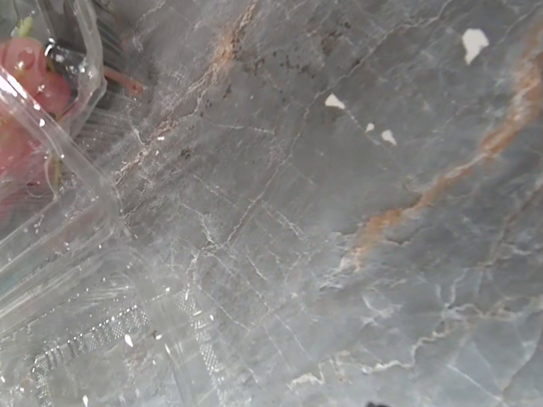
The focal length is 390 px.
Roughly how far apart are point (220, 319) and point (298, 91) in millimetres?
104

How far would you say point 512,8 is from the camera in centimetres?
15.5

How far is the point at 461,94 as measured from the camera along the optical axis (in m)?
0.159

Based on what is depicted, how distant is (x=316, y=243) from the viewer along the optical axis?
6.85 inches

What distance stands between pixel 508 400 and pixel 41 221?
24.3 centimetres

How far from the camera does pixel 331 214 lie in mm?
172

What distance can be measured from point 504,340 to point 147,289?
15.0cm

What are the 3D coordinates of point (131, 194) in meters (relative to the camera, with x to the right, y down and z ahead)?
(-0.078, -0.005, 0.205)

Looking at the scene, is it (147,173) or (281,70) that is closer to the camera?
(281,70)

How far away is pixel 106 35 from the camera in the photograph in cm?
21.1

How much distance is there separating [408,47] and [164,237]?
0.436 ft

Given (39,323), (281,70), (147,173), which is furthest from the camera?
(39,323)

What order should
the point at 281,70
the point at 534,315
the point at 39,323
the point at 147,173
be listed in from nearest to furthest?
1. the point at 534,315
2. the point at 281,70
3. the point at 147,173
4. the point at 39,323

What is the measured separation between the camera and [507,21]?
0.155 metres

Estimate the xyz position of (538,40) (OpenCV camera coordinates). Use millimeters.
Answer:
(85, -50, 153)

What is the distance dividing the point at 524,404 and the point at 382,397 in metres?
0.043

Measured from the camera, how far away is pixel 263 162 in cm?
18.1

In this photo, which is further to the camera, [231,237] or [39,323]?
[39,323]

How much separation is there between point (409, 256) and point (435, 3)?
88mm

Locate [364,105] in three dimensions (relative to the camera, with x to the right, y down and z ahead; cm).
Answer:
(3.5, -3.7, 16.9)

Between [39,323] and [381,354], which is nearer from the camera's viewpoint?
[381,354]

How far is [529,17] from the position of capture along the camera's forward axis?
0.154 m

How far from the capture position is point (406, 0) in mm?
165
